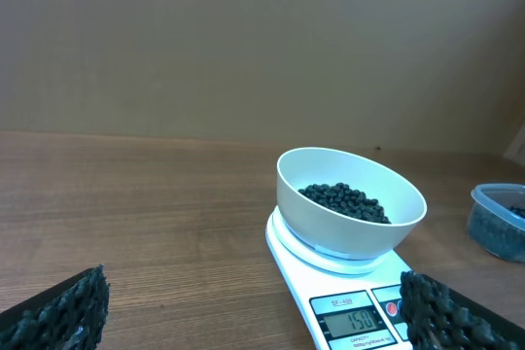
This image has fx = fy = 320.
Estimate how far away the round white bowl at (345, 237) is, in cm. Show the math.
Actual size ≈ 13.5 cm
Edge pixels: (277, 183), (412, 228)
Size in the image = √((412 − 277)² + (228 − 183)²) = 142 px
Depth = focal length × actual size ÷ size in the image = 320 × 13.5 ÷ 142 = 30.4 cm
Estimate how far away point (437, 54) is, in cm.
69.4
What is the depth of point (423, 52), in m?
0.681
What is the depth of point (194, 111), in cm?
59.9
